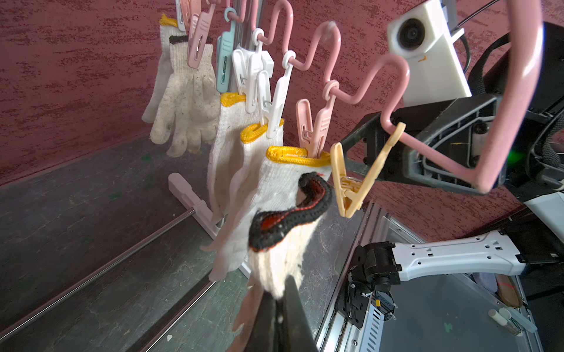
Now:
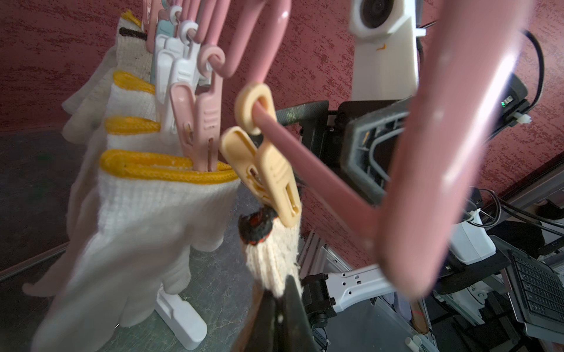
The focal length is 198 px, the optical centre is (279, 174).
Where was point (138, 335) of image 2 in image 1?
[231, 287]
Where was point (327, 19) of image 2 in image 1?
out of view
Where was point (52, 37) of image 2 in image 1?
[135, 60]
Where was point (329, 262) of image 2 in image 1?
[392, 232]
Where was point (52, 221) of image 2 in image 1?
[161, 205]
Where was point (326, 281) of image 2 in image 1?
[393, 249]
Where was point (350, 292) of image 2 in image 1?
[419, 262]
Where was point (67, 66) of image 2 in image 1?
[148, 81]
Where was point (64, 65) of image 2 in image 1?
[146, 81]
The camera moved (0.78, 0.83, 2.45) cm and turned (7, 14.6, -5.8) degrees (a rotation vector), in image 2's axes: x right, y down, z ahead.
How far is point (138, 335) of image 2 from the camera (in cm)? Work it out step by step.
Match in image 1: (231, 287)
Lens distortion: small, but non-square pixels can throw off triangulation
Depth by eye ≈ 34.1 cm
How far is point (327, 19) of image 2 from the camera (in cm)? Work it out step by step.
Match in image 1: out of view, so can't triangulate
Depth by eye ≈ 53.9 cm
